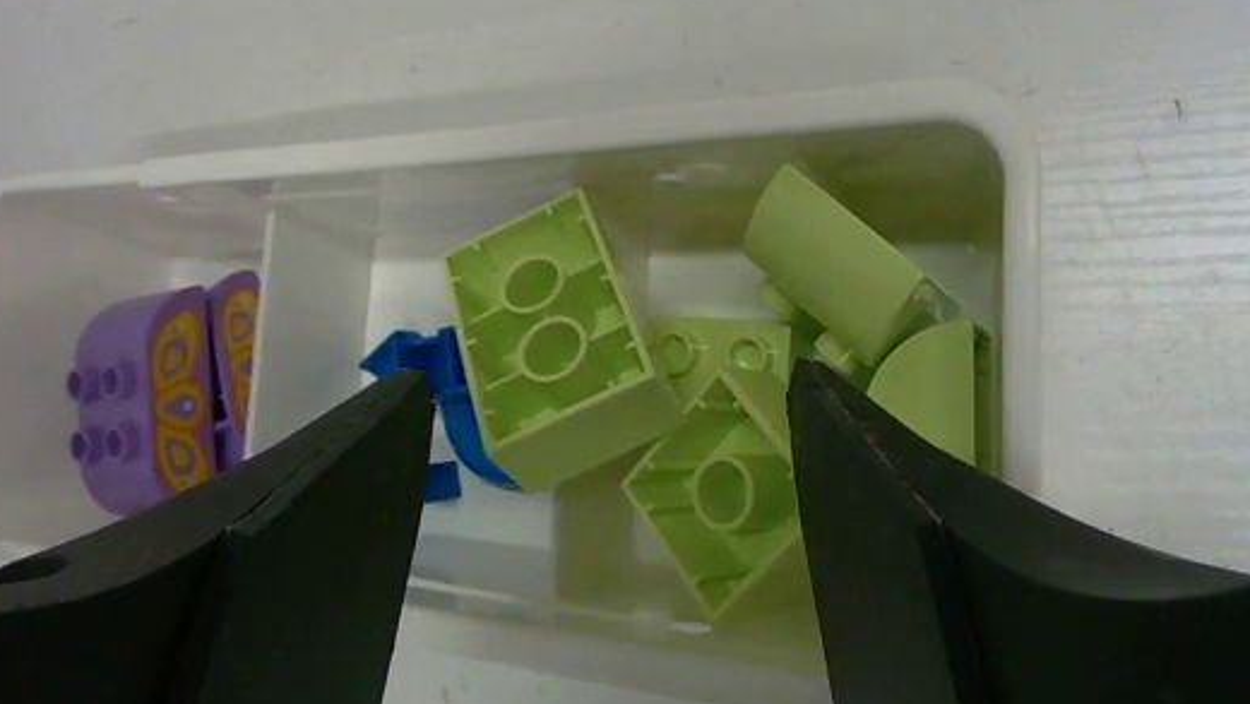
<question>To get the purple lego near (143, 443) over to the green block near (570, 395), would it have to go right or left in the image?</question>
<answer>Right.</answer>
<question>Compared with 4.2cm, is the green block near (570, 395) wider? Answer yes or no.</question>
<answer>No.</answer>
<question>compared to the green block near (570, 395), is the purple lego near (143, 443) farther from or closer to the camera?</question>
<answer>Farther.</answer>
